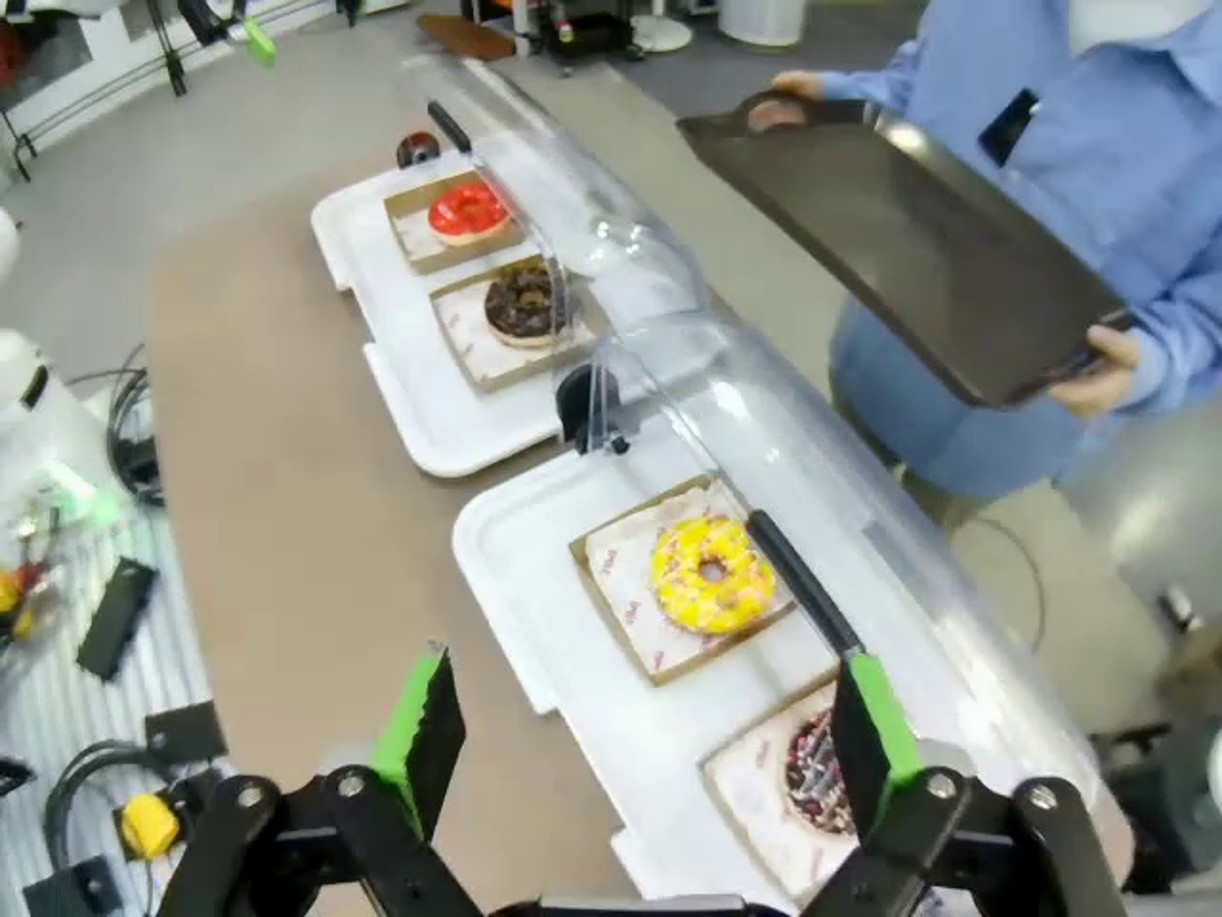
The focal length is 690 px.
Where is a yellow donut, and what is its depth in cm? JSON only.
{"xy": [711, 583], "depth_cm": 50.1}
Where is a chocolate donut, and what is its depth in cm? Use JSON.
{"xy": [520, 316], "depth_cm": 64.4}
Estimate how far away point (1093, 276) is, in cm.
50.6
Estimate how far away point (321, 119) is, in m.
2.393
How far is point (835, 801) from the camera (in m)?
0.408
